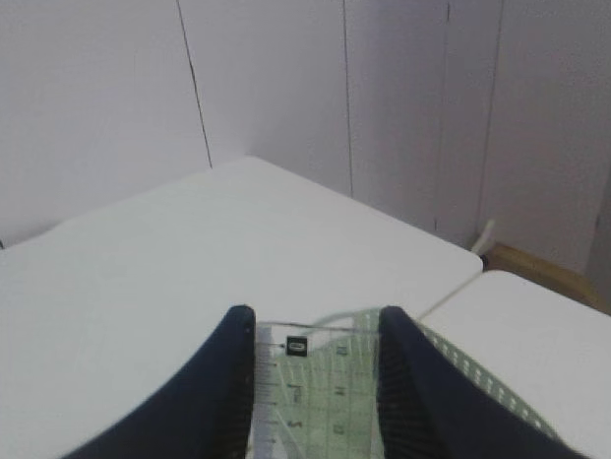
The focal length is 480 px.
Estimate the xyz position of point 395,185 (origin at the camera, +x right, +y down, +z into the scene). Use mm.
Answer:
(266, -130, 1434)

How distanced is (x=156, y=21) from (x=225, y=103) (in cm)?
20.1

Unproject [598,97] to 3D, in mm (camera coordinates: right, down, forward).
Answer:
(752, -340, 1240)

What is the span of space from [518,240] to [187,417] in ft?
5.517

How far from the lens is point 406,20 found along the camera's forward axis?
118.9 cm

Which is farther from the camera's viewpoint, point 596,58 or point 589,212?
point 589,212

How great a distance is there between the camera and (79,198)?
0.852 meters

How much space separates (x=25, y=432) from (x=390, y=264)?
0.462 metres

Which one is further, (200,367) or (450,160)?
(450,160)

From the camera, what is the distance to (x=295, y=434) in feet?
0.404

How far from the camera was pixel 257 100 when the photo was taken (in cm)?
100.6

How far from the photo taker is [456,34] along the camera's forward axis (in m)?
1.322

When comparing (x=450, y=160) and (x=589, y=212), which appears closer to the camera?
(x=589, y=212)

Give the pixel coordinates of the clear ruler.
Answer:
[317, 389]

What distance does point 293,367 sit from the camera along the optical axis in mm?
118

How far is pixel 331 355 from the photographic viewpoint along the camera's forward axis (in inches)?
4.65

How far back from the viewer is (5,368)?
1.835 ft

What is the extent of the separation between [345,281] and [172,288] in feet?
0.777
